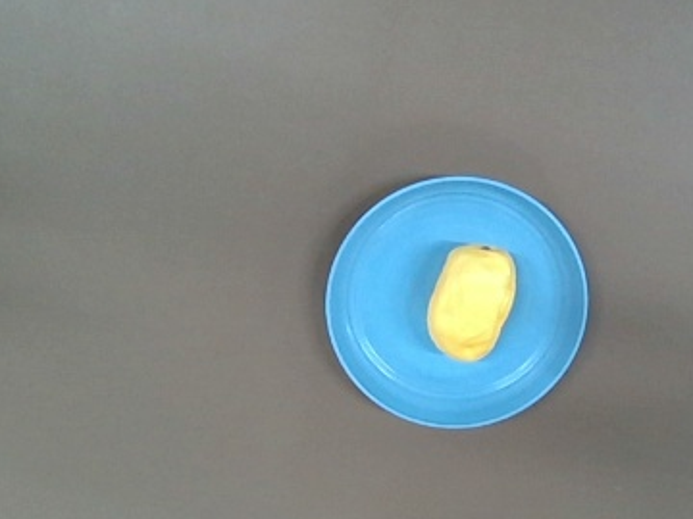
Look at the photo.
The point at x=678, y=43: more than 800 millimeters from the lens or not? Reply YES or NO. NO
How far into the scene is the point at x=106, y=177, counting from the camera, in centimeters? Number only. 58.1
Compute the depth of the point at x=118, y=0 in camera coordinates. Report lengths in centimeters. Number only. 55.4
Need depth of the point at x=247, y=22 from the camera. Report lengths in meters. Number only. 0.549
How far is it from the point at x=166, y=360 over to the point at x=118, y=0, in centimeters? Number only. 26.7
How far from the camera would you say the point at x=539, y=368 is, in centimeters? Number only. 56.7
